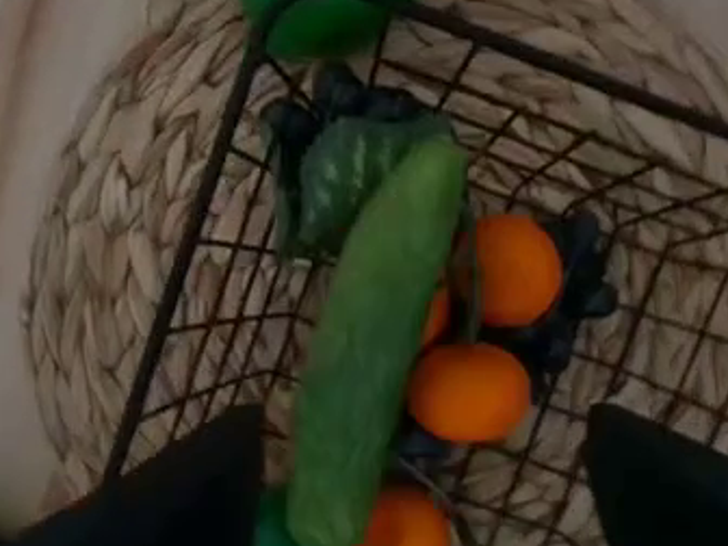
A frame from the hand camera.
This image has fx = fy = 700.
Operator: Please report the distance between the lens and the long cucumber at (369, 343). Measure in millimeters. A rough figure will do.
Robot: Close to 217 millimetres.
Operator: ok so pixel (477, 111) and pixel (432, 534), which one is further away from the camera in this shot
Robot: Pixel (477, 111), I'd say.
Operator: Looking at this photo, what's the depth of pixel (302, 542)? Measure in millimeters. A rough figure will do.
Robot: It's roughly 258 millimetres from the lens.
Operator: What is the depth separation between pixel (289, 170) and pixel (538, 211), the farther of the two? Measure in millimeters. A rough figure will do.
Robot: It's 100 millimetres deeper.
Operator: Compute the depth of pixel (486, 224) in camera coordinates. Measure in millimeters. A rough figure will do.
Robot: Roughly 271 millimetres from the viewpoint.
